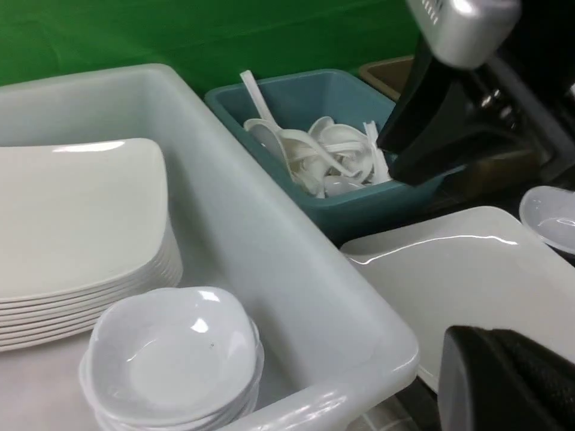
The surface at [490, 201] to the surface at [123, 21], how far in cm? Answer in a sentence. I'd say 51.1 centimeters.
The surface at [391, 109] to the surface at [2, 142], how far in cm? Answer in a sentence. I'd say 48.7 centimeters.
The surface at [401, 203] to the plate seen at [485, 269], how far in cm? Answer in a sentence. I'd say 11.7 centimeters.
